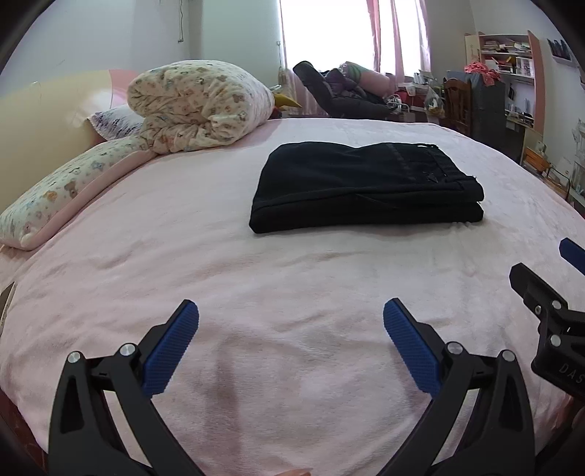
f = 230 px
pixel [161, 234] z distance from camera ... 26 cm
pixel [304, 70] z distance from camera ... 138 cm
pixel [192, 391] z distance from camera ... 10 cm
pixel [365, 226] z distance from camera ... 24 cm
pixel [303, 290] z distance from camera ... 17 cm
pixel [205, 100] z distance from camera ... 59 cm
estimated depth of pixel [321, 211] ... 24 cm
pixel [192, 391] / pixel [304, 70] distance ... 190 cm
